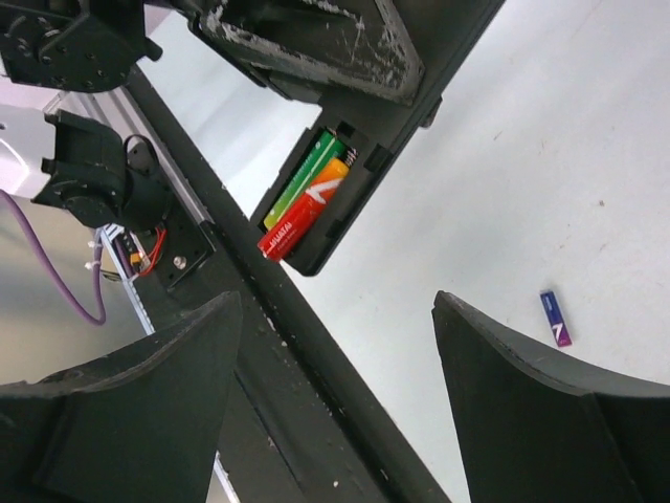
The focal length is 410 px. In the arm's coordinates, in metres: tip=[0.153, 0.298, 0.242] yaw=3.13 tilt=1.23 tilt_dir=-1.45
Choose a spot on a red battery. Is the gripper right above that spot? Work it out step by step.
Red battery: at (283, 238)
Spot straight below the gripper: (433, 350)
Offset right in the picture ≈ -0.015 m
Offset up in the picture ≈ 0.022 m
Picture right, in the arm's axes = (cos(yaw), sin(yaw)) = (cos(3.13), sin(3.13)) = (-1.000, 0.012)
Picture up, in the arm's axes = (-sin(yaw), cos(yaw)) = (-0.012, -1.000)
Move = offset right · picture right + offset up · picture up = -0.015 · (-1.000, 0.012) + 0.022 · (-0.012, -1.000) = (0.015, -0.022) m
New position = tip + move = (0.153, 0.298) + (0.015, -0.022) = (0.168, 0.276) m
Distance to move = √(0.015² + (-0.022)²) = 0.027 m
Lined up (within 0.02 m)? 0.027 ≥ 0.02, so no
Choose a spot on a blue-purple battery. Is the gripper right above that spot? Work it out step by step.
Blue-purple battery: at (550, 304)
Spot straight below the gripper: (433, 350)
Offset right in the picture ≈ 0.095 m
Offset up in the picture ≈ 0.031 m
Picture right, in the arm's axes = (cos(yaw), sin(yaw)) = (cos(3.13), sin(3.13)) = (-1.000, 0.012)
Picture up, in the arm's axes = (-sin(yaw), cos(yaw)) = (-0.012, -1.000)
Move = offset right · picture right + offset up · picture up = 0.095 · (-1.000, 0.012) + 0.031 · (-0.012, -1.000) = (-0.095, -0.030) m
New position = tip + move = (0.153, 0.298) + (-0.095, -0.030) = (0.058, 0.268) m
Distance to move = √((-0.095)² + (-0.030)²) = 0.100 m
Lined up (within 0.02 m)? 0.100 ≥ 0.02, so no
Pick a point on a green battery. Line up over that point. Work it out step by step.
Green battery: at (329, 147)
Spot straight below the gripper: (433, 350)
Offset right in the picture ≈ 0.003 m
Offset up in the picture ≈ 0.054 m
Picture right, in the arm's axes = (cos(yaw), sin(yaw)) = (cos(3.13), sin(3.13)) = (-1.000, 0.012)
Picture up, in the arm's axes = (-sin(yaw), cos(yaw)) = (-0.012, -1.000)
Move = offset right · picture right + offset up · picture up = 0.003 · (-1.000, 0.012) + 0.054 · (-0.012, -1.000) = (-0.004, -0.054) m
New position = tip + move = (0.153, 0.298) + (-0.004, -0.054) = (0.149, 0.244) m
Distance to move = √((-0.004)² + (-0.054)²) = 0.054 m
Lined up already (within 0.02 m)? 0.054 ≥ 0.02, so no
